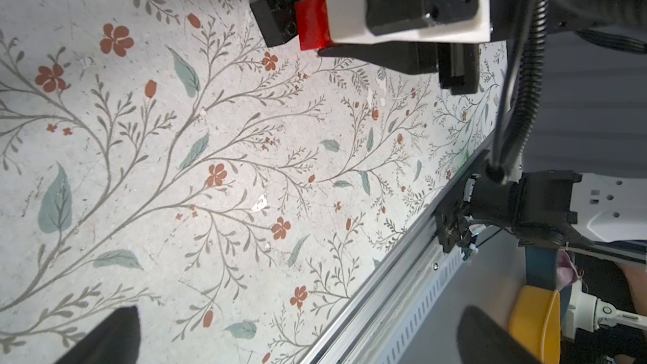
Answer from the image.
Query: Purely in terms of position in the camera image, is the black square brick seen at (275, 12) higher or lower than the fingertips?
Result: In the camera image, the black square brick seen at (275, 12) appears higher than the fingertips.
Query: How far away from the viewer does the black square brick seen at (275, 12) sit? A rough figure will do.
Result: 0.23 metres.
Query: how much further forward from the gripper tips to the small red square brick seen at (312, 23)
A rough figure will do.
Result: 0.18 metres from the fingertips.
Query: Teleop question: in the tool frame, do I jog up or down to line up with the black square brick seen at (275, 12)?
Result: It's up in the gripper's frame.
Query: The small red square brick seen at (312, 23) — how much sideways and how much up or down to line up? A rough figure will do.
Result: Move 0.01 metres right and 0.05 metres up.
